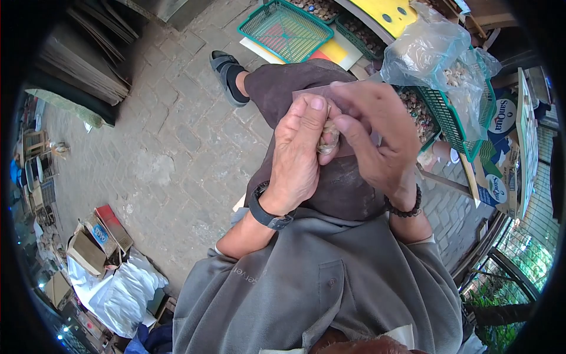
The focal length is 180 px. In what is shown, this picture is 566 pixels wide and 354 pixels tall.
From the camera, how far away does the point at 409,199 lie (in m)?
0.19

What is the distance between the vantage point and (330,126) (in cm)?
18.8

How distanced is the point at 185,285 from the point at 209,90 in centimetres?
88.5

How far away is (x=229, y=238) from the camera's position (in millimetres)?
286

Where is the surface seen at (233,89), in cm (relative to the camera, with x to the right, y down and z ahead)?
(-18.2, -29.6, 53.2)

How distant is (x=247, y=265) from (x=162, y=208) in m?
1.01

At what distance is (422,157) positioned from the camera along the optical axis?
71.3 centimetres

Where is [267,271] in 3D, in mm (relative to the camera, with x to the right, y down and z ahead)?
(-27, 125, 218)

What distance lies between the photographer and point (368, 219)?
339mm

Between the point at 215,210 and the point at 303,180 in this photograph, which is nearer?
the point at 303,180

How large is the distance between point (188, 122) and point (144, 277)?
1.23 m

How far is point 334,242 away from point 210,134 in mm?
807

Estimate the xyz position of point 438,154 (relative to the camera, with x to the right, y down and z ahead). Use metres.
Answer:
(0.817, -0.127, 0.729)

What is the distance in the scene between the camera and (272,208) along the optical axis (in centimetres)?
21.4

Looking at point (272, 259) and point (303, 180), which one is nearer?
point (303, 180)

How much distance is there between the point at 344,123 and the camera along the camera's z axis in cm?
16.4

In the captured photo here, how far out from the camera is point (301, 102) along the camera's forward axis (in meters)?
0.18

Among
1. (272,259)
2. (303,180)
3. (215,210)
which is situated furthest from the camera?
(215,210)

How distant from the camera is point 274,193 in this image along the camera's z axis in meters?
0.20

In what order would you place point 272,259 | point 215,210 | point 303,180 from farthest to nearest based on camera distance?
point 215,210 > point 272,259 > point 303,180

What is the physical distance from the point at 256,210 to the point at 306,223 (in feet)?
0.39

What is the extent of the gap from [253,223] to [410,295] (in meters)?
0.24
